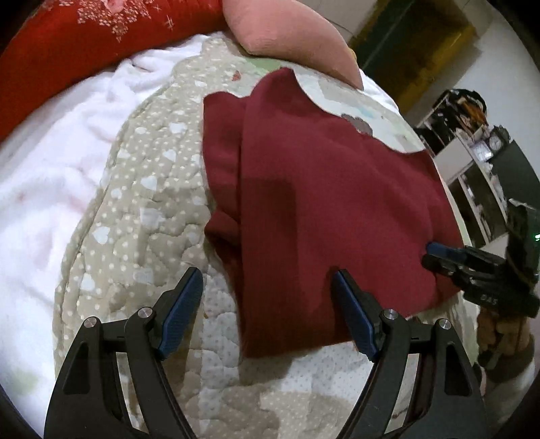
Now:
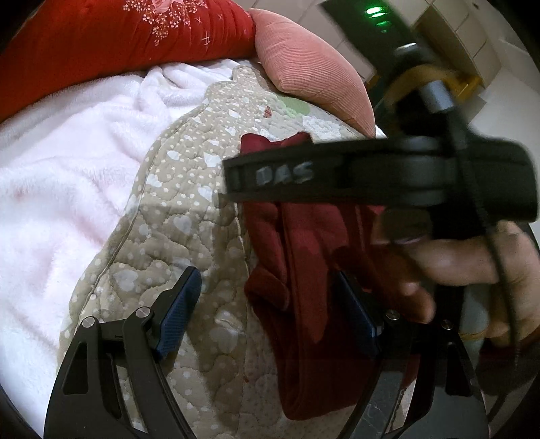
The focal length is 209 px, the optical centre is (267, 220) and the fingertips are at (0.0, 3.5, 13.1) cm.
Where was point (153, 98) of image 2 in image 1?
[121, 88]
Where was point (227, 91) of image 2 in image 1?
[194, 64]
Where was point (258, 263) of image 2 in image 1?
[217, 207]
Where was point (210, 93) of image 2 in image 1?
[176, 70]
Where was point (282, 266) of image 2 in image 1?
[235, 207]
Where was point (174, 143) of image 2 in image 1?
[141, 120]
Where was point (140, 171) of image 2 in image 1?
[112, 149]
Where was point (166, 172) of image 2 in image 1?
[134, 145]
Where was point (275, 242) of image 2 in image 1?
[229, 186]
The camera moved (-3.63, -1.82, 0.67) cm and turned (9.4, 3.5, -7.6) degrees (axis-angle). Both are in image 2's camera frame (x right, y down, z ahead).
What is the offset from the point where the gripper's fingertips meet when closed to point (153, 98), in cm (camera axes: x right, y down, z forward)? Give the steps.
In image 1: (121, 88)
Lens distortion: too large to triangulate
Estimated depth ≈ 16.1 cm
Right of the camera ≈ -11.6 cm
Down from the camera ≈ -12.4 cm
From the fingertips = (right, down, depth) - fingertips = (-11.6, -12.4, 16.1) - (0.0, 3.5, 13.1) = (-11.6, -15.9, 3.0) cm
Between the fingers? no
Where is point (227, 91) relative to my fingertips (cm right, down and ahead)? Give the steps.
In image 1: (194, 64)
Lens distortion: too large to triangulate
Estimated depth ≈ 24.9 cm
Right of the camera ≈ -5.7 cm
Down from the camera ≈ -18.3 cm
From the fingertips = (right, down, depth) - fingertips = (-5.7, -18.3, 24.9) - (0.0, 3.5, 13.1) = (-5.7, -21.8, 11.8) cm
Between the fingers? no
